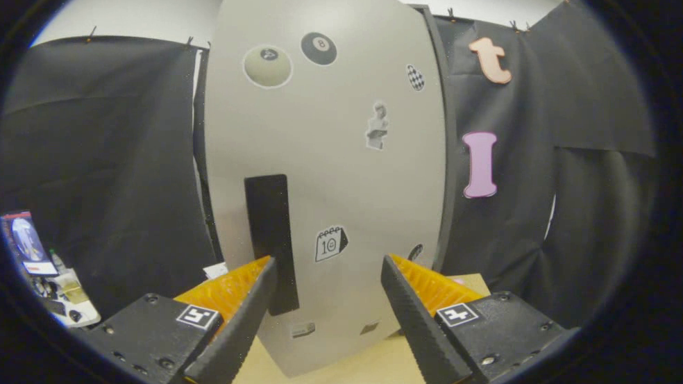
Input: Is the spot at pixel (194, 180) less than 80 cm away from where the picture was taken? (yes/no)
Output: No
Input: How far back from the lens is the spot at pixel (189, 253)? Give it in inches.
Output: Close to 40.2 in.
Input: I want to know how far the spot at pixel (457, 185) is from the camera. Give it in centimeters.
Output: Depth: 93.6 cm.
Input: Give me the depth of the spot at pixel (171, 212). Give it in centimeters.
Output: The spot at pixel (171, 212) sits about 95.0 cm away.
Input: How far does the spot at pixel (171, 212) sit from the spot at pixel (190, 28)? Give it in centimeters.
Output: That's roughly 141.1 cm.
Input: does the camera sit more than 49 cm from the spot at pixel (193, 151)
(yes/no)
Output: Yes
